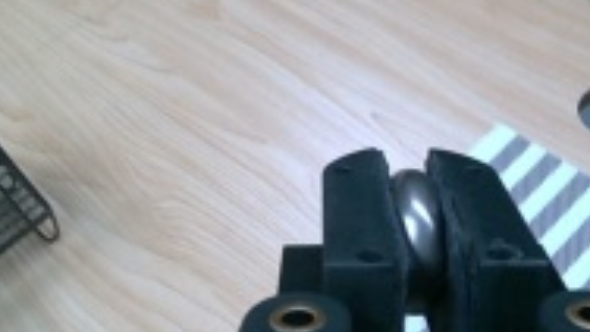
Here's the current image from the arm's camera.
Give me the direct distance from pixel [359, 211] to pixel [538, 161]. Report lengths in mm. roughly 347 mm
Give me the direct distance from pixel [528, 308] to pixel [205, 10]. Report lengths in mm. roughly 516 mm
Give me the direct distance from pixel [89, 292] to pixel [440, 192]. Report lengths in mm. roughly 354 mm
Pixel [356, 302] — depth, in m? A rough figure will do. That's 0.08 m.
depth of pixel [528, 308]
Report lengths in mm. Looks like 75 mm.
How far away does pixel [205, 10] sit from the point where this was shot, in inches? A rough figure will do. 22 in.
